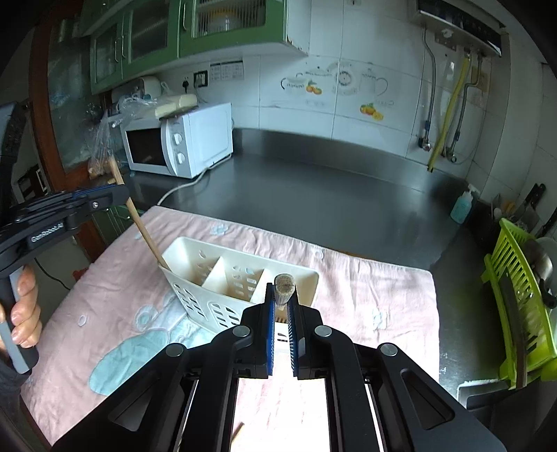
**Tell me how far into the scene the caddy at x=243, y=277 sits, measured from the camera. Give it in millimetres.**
Approximately 285 millimetres.

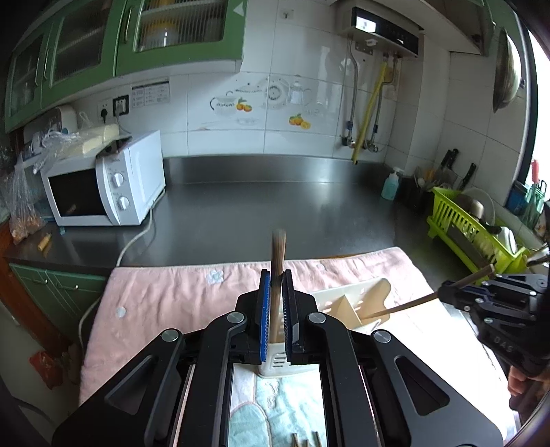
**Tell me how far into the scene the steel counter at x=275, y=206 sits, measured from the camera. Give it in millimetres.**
Approximately 752 millimetres.

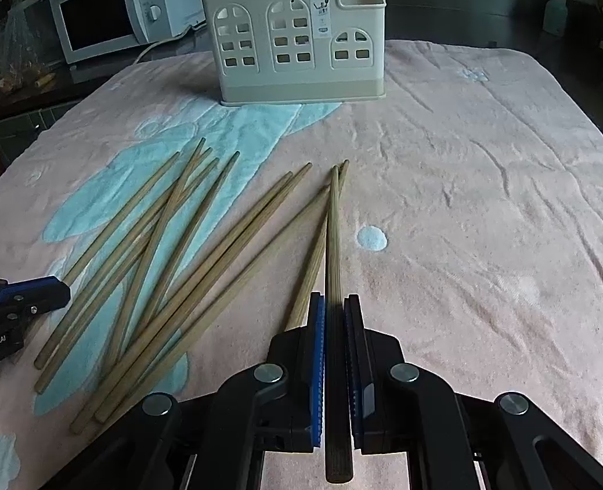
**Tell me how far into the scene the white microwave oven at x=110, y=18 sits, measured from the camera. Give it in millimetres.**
Approximately 725 millimetres.

